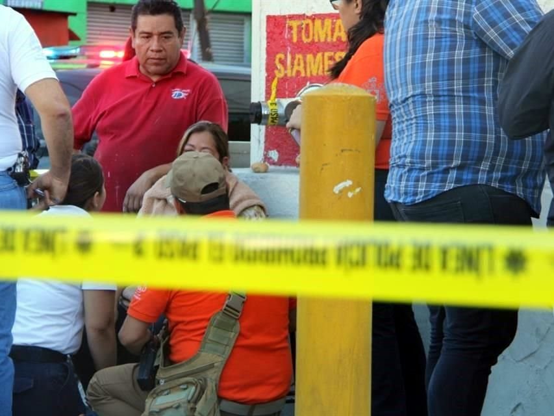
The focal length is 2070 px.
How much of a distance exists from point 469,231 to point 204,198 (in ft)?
10.1

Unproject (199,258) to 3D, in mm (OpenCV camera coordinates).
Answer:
(-156, 101, 4149)

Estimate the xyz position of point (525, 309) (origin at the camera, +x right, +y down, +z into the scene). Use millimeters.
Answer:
(1008, 410, 8420)

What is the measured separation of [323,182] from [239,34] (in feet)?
134

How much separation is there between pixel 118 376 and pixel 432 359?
4.03ft

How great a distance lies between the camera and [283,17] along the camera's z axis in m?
10.3

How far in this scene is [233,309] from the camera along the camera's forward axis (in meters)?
7.02

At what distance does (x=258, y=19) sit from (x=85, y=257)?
20.6 feet

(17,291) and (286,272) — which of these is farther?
(17,291)

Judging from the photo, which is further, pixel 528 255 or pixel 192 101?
pixel 192 101

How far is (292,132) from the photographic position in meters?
7.75

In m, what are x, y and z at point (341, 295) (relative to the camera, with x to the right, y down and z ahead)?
(0.13, 0.17, 4.10)

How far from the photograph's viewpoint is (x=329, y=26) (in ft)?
32.9

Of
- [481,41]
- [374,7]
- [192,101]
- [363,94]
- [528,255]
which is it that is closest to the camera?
[528,255]

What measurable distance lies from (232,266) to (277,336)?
10.3 ft

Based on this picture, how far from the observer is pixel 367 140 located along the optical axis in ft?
17.2

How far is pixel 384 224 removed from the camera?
15.2 ft

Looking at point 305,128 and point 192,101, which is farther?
point 192,101

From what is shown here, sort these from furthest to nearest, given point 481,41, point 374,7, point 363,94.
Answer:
1. point 374,7
2. point 481,41
3. point 363,94

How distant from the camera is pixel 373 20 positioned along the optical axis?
7663mm

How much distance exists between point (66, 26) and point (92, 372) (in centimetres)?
3106

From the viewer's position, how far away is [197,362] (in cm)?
702

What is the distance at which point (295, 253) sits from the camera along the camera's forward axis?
412 cm
